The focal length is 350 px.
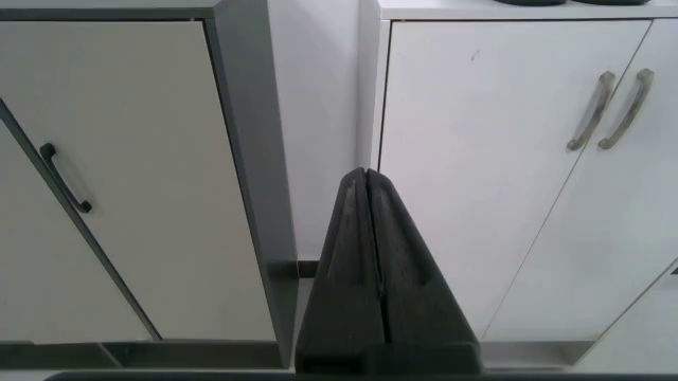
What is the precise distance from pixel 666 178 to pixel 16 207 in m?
0.955

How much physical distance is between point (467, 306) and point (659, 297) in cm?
37.8

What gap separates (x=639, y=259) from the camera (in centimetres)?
61.2

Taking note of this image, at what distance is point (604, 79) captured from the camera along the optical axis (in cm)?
38.8

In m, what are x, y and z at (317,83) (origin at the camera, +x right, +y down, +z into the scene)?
(-0.035, -0.227, 0.690)

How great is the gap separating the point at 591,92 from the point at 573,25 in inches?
3.70

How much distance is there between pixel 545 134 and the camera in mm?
438

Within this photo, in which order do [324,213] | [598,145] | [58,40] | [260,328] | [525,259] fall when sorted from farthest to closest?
1. [324,213]
2. [260,328]
3. [525,259]
4. [598,145]
5. [58,40]

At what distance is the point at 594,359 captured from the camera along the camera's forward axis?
86.1cm

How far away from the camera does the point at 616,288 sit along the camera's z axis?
66.5 cm

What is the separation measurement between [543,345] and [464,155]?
719mm

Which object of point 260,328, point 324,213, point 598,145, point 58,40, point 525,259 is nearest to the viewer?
point 58,40

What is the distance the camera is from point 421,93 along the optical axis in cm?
39.6

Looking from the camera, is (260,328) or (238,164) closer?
(238,164)

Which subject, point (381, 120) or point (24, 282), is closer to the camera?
point (381, 120)

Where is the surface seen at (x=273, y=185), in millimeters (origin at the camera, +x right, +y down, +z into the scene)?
(-118, -22, 670)

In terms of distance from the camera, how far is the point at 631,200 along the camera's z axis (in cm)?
52.4

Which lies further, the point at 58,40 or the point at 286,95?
the point at 286,95

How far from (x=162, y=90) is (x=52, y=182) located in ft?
0.770

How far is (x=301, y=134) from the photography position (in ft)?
2.517

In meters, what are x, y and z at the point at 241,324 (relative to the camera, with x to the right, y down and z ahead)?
(-0.196, 0.265, 0.722)

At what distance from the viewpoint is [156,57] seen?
366 millimetres

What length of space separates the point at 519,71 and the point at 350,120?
1.313 ft
